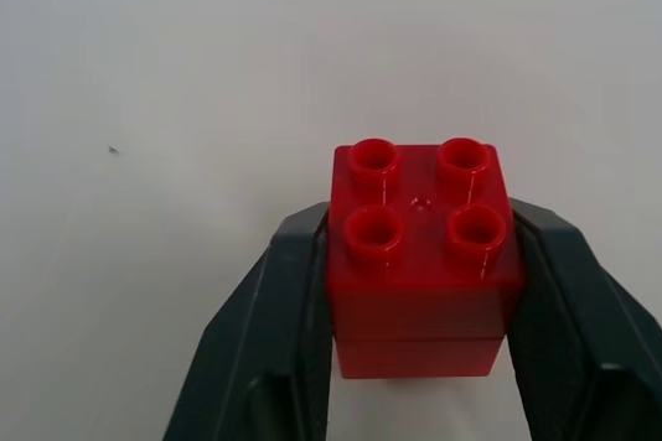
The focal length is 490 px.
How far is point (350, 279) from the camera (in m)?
0.073
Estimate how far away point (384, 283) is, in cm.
7.2
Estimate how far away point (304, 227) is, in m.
0.077
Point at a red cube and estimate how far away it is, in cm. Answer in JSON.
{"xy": [424, 257], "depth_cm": 7.5}
